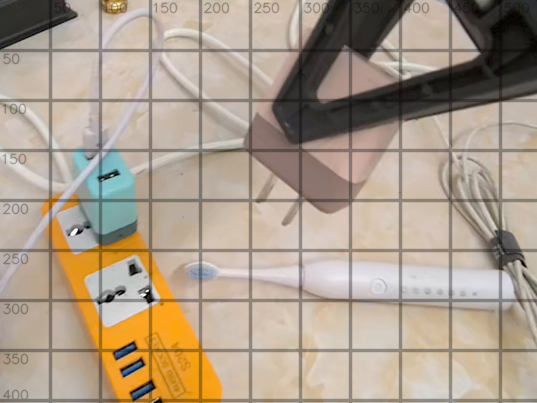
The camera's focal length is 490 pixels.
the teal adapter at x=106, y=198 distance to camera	10 inches
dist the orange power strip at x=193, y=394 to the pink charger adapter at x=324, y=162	6 inches
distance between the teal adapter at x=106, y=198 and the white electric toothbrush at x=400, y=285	7 inches
